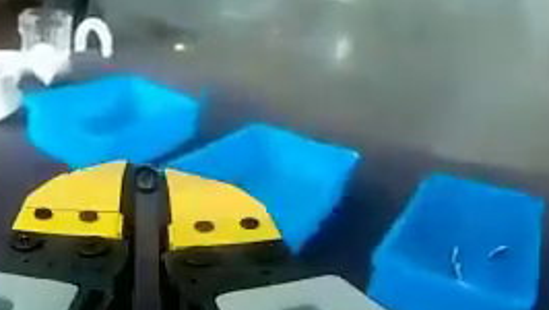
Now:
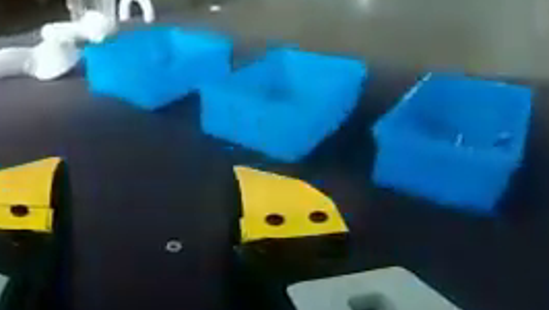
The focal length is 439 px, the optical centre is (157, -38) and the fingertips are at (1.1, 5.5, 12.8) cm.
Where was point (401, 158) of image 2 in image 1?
[399, 283]
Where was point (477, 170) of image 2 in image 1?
[484, 306]
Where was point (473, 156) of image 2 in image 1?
[482, 290]
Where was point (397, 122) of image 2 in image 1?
[397, 244]
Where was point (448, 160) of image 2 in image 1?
[454, 292]
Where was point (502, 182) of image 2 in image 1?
out of view
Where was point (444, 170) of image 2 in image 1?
[449, 306]
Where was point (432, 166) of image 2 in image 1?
[436, 300]
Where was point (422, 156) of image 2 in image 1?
[425, 288]
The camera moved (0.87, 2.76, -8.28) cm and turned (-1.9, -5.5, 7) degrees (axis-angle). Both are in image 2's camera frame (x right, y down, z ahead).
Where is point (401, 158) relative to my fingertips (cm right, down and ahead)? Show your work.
In image 1: (399, 283)
Lens distortion: too large to triangulate
Estimated depth ~ 26.8 cm
Right of the camera ~ 18.3 cm
Down from the camera ~ 14.7 cm
From the fingertips = (right, down, depth) - fingertips = (18.3, 14.7, 26.8) - (1.1, 5.5, 12.8) = (17.2, 9.2, 14.0) cm
Would closing now pinch that exact spot? no
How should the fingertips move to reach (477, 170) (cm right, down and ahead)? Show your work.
In image 1: (484, 306)
Lens distortion: too large to triangulate
Estimated depth ~ 21.8 cm
Right of the camera ~ 22.3 cm
Down from the camera ~ 14.4 cm
From the fingertips = (right, down, depth) - fingertips = (22.3, 14.4, 21.8) - (1.1, 5.5, 12.8) = (21.2, 8.9, 9.0) cm
Would closing now pinch that exact spot? no
